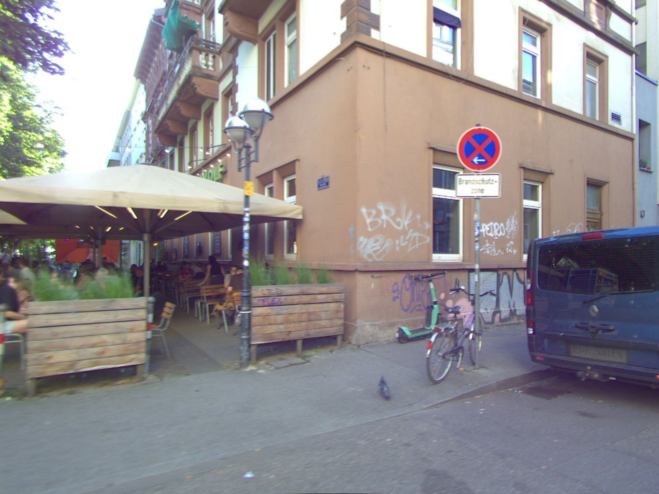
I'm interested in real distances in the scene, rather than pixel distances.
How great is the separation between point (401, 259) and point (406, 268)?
0.64ft

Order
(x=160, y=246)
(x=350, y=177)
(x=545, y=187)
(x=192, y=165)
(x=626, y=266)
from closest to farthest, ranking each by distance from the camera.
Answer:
(x=626, y=266)
(x=350, y=177)
(x=545, y=187)
(x=192, y=165)
(x=160, y=246)

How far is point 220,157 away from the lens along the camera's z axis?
1427cm

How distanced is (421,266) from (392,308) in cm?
106

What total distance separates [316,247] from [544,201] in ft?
20.0

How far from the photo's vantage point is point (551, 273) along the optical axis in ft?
18.4

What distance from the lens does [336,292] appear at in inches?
263

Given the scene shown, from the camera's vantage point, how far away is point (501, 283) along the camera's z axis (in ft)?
29.9

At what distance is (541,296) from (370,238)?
2.87 metres

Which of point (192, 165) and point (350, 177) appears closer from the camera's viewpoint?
point (350, 177)

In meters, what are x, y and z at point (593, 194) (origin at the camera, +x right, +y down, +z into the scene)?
(7.74, -1.47, 11.75)

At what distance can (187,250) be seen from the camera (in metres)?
18.5

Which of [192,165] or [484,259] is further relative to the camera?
[192,165]

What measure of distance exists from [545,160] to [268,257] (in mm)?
7328

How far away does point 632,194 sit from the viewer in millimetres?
12493

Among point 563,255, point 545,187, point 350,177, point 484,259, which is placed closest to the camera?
point 563,255

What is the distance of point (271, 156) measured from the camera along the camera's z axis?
9.78 m

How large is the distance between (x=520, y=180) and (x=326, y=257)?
5.33 meters

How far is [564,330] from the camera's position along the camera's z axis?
4.94 metres

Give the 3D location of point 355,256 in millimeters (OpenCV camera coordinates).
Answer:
(445, 154, 6937)

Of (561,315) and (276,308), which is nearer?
(561,315)

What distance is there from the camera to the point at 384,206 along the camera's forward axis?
7293mm

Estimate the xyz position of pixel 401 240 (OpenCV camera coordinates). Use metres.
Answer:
(1.34, -0.11, 7.47)
